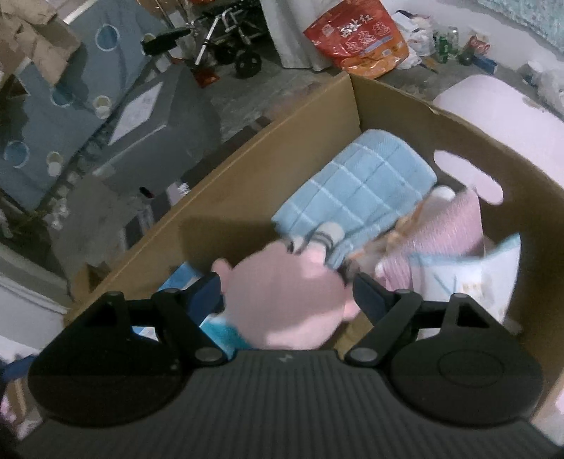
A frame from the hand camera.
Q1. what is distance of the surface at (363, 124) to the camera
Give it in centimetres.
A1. around 27.0 cm

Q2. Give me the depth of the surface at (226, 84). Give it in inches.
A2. around 61.4 in

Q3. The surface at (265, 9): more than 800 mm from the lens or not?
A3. yes

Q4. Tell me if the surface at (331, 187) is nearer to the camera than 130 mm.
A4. no

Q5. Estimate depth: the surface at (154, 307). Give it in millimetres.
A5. around 79 mm

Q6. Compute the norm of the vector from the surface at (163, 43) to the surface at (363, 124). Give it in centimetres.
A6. around 168.1 cm

